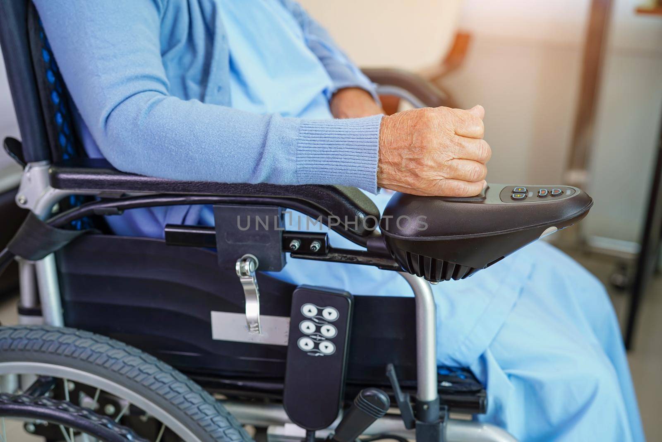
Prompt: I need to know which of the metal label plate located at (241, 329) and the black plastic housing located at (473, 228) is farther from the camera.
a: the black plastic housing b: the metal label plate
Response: b: the metal label plate

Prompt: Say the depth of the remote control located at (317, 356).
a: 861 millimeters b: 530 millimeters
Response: a: 861 millimeters

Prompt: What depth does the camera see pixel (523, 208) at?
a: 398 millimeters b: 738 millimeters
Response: b: 738 millimeters

